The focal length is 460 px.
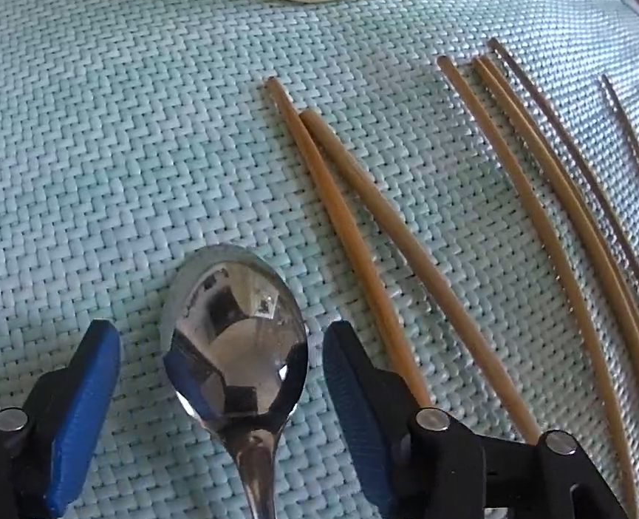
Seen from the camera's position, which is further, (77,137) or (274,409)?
(77,137)

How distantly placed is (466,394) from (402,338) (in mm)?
33

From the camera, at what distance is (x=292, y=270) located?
148 mm

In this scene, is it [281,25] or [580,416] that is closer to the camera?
[580,416]

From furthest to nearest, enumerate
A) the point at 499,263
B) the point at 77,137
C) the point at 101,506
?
the point at 499,263 > the point at 77,137 > the point at 101,506

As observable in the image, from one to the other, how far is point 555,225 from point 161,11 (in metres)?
0.199

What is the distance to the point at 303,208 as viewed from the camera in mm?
156

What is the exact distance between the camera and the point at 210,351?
11.0cm

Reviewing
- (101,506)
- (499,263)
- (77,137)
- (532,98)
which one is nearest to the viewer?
(101,506)

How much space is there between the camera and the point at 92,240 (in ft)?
0.438

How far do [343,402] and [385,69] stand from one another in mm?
146

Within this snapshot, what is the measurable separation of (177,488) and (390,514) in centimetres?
7.0

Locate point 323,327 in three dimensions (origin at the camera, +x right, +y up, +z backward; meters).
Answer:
(0.002, -0.021, -0.143)

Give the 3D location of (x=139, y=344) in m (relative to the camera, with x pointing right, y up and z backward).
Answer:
(-0.053, -0.026, -0.128)

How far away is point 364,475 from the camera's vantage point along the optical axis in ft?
0.291

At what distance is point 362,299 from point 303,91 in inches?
3.39

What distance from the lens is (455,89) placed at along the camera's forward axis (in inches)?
7.54

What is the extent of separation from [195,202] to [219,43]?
0.076m

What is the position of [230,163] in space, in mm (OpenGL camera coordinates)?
(-31, 34, -156)

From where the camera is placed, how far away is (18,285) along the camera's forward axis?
122 millimetres

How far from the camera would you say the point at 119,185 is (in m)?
0.142

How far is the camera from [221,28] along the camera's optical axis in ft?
0.580
